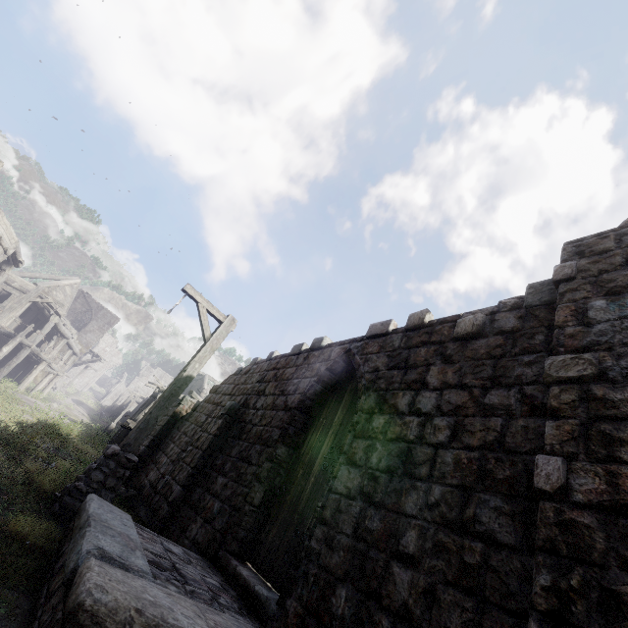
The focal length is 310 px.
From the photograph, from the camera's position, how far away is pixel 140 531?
4.62m

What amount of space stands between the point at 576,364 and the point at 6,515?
279 inches

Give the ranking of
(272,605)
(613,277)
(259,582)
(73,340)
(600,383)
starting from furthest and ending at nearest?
(73,340)
(259,582)
(272,605)
(613,277)
(600,383)

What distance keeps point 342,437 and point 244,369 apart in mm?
6356

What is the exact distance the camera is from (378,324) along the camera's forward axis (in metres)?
6.45

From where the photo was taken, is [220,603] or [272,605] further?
[272,605]

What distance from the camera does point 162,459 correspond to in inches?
418

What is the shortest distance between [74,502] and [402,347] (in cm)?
620

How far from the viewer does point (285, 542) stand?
4.95m

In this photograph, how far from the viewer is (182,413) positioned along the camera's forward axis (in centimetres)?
1277

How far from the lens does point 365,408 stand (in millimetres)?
5164

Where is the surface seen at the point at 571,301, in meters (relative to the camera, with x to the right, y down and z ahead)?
(2.85, -0.14, 3.47)

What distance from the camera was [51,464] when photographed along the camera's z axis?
714 cm

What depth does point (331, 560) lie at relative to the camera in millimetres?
3766

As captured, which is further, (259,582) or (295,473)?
(295,473)

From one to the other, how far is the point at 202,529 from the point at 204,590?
8.80 ft

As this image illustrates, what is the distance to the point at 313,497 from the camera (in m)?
5.12

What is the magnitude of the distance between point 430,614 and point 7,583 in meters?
4.11

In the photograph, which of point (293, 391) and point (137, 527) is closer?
point (137, 527)

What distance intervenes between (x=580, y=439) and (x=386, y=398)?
8.71 feet

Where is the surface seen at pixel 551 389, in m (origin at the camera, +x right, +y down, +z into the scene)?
(2.25, 0.71, 2.97)

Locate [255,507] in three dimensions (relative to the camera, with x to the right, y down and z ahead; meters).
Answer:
(-1.06, 3.53, 5.72)

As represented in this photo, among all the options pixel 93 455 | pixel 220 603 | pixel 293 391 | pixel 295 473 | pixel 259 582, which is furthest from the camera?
pixel 93 455
